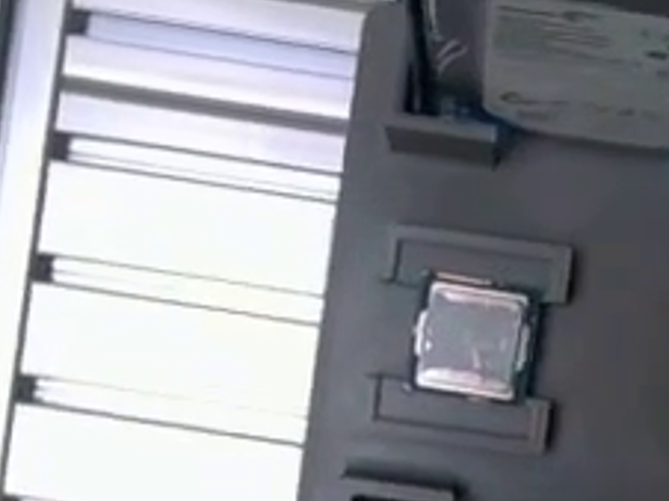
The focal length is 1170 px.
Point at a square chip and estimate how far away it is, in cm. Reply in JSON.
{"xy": [475, 327], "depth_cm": 35.6}
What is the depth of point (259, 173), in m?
0.374
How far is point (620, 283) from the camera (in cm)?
36.6
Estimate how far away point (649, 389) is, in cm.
36.8
